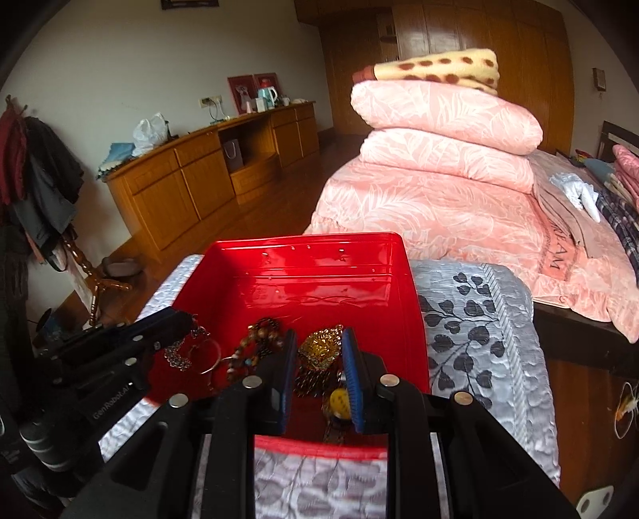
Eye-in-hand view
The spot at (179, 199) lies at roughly 1373 millimeters from the camera.
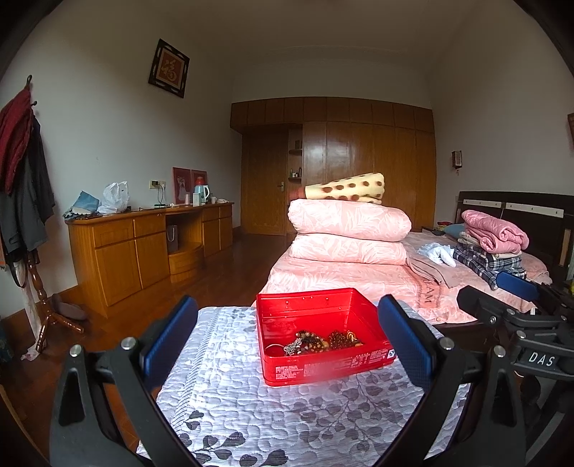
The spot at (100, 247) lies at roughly 1050 millimeters from the camera.
